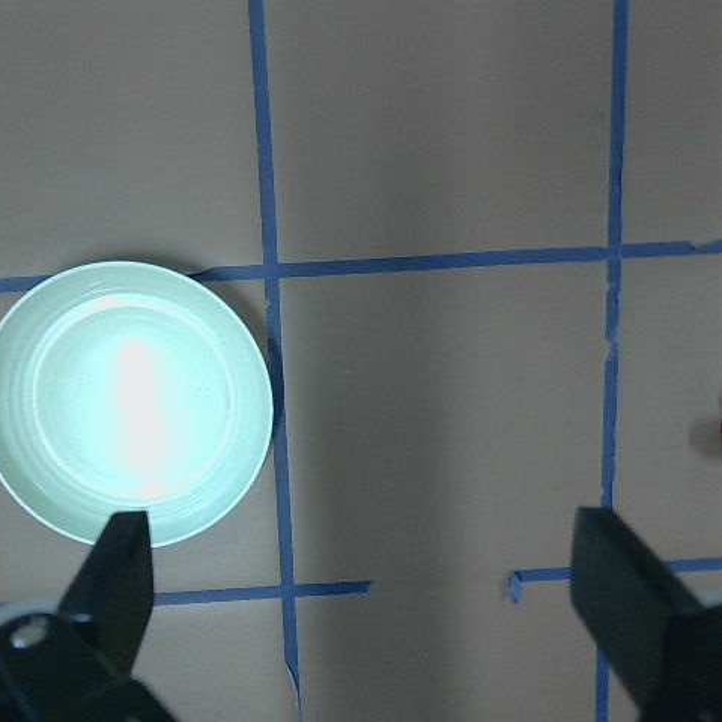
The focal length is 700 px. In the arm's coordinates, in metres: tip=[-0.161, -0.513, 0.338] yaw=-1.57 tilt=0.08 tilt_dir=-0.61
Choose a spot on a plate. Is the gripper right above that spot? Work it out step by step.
Plate: at (125, 387)
Going straight down, the gripper lands at: (314, 347)
Error right in the picture ≈ -0.132 m
Error up in the picture ≈ -0.024 m
Picture right, in the arm's axes = (cos(yaw), sin(yaw)) = (cos(-1.57), sin(-1.57)) = (0.001, -1.000)
Picture up, in the arm's axes = (-sin(yaw), cos(yaw)) = (1.000, 0.001)
Move = error right · picture right + error up · picture up = -0.132 · (0.001, -1.000) + (-0.024) · (1.000, 0.001) = (-0.024, 0.132) m
Goal = tip + move = (-0.161, -0.513) + (-0.024, 0.132) = (-0.185, -0.381) m
Distance to move = √((-0.024)² + 0.132²) = 0.134 m
Lined up (within 0.02 m)? 0.134 ≥ 0.02, so no
